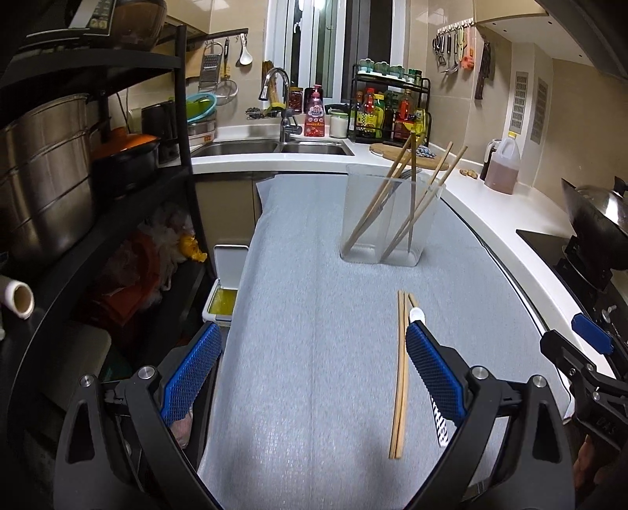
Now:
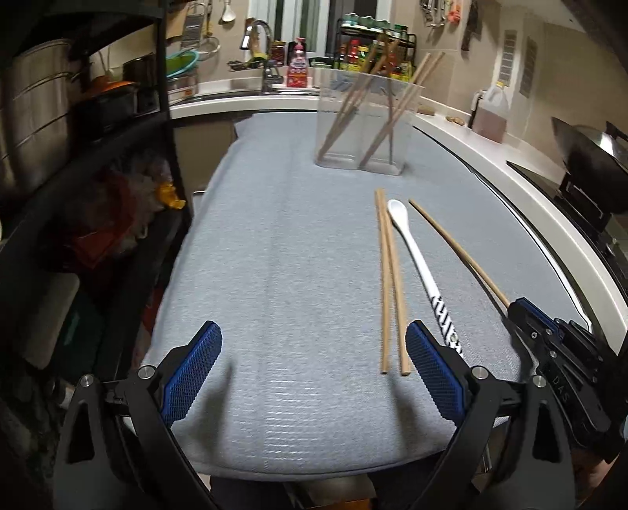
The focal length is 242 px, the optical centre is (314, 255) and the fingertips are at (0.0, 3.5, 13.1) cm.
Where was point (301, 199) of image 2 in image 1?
[330, 307]
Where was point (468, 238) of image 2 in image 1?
[476, 334]
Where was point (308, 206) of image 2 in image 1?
[337, 315]
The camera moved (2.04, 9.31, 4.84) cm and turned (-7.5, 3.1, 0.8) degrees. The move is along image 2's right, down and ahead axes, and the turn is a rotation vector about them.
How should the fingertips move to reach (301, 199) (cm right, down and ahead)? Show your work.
Same point in image 1: (330, 307)
Lens distortion: small
With the camera's turn undone = (330, 307) rotated by (7.5, -3.1, -0.8) degrees = (317, 274)
Disparity in y = 274 - 199 = 75 px
Pixels from centre = 274 - 255 = 19 px
Depth = (focal length · move down - pixels from centre · move ahead) / disparity = (242 · 9.31 - 19 · 4.84) / 75 = (2253.02 - 91.96) / 75 = 2161.06 / 75 = 28.8 cm
Right of the camera = (x - centre x) · depth / focal length = (301 - 314) · 28.8 / 242 = -1.5 cm
Down from the camera = (y - centre y) · depth / focal length = (199 - 255) · 28.8 / 242 = -6.7 cm
From the fingertips = (right, down, depth) - fingertips = (-1.5, -6.7, 28.8) - (0.0, 3.5, 13.1) = (-1.5, -10.2, 15.7) cm
Would closing now pinch that exact spot? no
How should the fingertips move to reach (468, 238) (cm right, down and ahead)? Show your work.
Same point in image 1: (476, 334)
Lens distortion: too large to triangulate
Depth by eye ≈ 25.1 cm
Right of the camera ≈ 18.7 cm
Down from the camera ≈ -2.0 cm
From the fingertips = (right, down, depth) - fingertips = (18.7, -2.0, 25.1) - (0.0, 3.5, 13.1) = (18.7, -5.5, 12.0) cm
Would closing now pinch that exact spot? no
